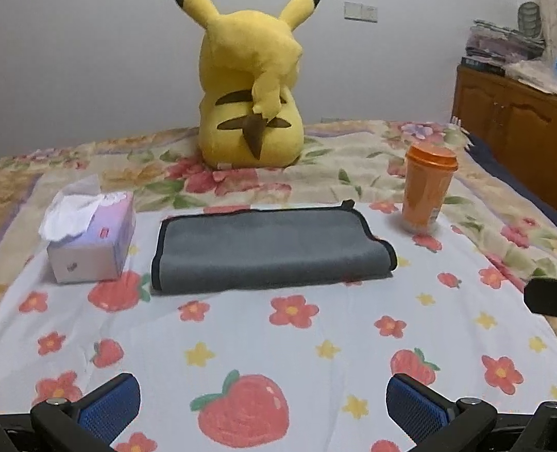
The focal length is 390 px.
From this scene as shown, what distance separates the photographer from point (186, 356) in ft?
1.102

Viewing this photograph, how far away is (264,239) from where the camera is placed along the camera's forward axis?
1.670 ft

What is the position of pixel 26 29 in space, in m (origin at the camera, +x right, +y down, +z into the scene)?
(-1.100, -0.949, 1.289)

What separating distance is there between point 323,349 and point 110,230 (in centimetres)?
28.2

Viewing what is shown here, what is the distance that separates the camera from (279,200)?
68.8 cm

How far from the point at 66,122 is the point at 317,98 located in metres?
1.189

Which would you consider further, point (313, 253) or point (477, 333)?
point (313, 253)

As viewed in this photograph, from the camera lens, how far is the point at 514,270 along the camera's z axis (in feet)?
1.736

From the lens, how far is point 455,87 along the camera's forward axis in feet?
6.078

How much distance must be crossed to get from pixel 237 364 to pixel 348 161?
2.086 ft

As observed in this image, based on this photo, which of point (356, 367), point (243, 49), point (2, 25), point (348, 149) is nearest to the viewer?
point (356, 367)

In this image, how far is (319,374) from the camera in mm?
325

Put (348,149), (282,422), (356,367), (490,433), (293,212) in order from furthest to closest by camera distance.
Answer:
(348,149) > (293,212) > (356,367) > (282,422) > (490,433)

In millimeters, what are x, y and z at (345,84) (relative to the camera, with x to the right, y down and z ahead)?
(327, -700, 1775)

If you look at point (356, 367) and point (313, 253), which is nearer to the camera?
point (356, 367)

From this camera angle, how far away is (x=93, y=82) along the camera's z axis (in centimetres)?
150.8

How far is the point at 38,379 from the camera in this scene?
29.0 cm

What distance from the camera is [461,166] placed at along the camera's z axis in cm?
94.7

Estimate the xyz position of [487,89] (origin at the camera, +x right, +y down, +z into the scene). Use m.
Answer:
(1.006, -0.706, 1.594)

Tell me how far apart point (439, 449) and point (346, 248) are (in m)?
0.427

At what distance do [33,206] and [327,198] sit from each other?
565 millimetres

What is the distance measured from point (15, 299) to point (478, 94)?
1998 millimetres

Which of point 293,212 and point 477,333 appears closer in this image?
point 477,333
